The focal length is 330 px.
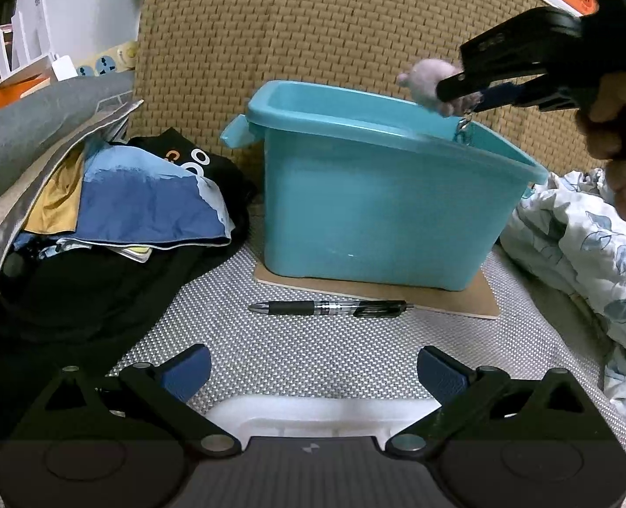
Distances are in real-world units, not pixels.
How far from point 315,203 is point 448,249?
0.431 ft

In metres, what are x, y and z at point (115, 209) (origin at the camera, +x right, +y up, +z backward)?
(-0.172, 0.041, -0.248)

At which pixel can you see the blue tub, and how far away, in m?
(388, 202), 0.253 m

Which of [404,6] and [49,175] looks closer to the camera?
[49,175]

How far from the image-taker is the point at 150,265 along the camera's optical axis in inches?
10.08

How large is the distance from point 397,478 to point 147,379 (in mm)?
73

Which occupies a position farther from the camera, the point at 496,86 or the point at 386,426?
the point at 496,86

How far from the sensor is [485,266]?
37.3cm

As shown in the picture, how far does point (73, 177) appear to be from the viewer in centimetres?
22.2

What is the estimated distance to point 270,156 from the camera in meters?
0.235

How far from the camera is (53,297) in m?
0.191

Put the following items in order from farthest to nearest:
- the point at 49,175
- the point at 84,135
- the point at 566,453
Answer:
the point at 84,135, the point at 49,175, the point at 566,453

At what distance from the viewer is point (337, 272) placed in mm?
303

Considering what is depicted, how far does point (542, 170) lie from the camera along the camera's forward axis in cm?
22.8

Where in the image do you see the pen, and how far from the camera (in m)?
(332,307), 0.282 m

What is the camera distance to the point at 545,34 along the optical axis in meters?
0.108

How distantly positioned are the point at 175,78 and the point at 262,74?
129 mm

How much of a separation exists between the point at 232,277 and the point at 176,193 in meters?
0.100

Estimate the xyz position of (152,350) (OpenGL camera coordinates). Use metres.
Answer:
(-0.119, -0.071, -0.215)
